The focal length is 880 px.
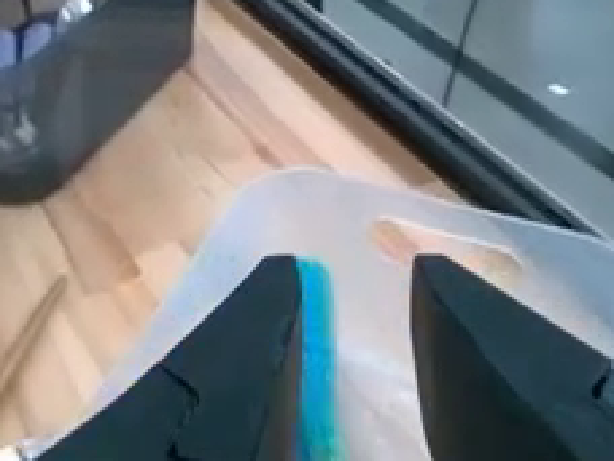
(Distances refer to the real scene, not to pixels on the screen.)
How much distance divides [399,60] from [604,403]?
2063 mm

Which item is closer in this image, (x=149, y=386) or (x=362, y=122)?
(x=149, y=386)

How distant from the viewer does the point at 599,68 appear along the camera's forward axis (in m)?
2.09

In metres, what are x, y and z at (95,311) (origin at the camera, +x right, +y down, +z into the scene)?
(-0.091, 0.034, 0.378)

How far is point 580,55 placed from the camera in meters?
2.14

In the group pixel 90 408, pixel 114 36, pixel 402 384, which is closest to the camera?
pixel 90 408

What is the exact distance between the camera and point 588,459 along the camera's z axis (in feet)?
0.22

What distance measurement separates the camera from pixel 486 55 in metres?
2.14

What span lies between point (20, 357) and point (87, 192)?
0.345 ft

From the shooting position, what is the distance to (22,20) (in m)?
0.55

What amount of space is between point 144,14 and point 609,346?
0.980 ft

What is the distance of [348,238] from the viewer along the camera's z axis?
1.088 ft

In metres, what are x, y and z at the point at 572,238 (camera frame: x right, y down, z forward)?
(0.085, 0.002, 0.284)

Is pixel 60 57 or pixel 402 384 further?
pixel 60 57

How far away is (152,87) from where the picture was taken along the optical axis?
495 mm

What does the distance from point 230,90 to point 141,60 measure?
0.06 metres

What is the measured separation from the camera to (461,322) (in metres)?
0.09

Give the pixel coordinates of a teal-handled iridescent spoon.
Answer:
(316, 389)
